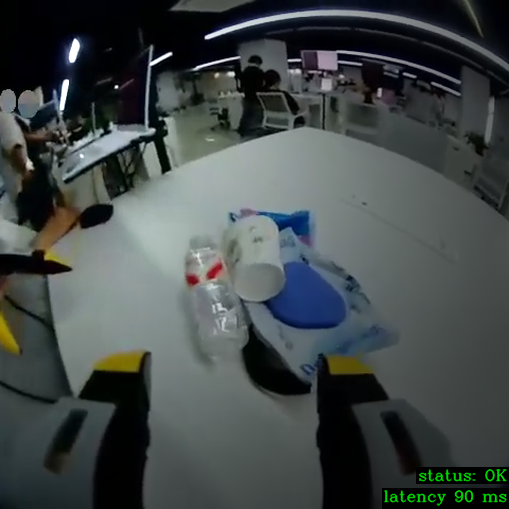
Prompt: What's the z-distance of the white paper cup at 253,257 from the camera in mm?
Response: Its depth is about 213 mm.

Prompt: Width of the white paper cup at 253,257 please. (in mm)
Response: Maybe 60 mm.

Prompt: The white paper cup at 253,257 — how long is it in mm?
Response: That's around 100 mm.

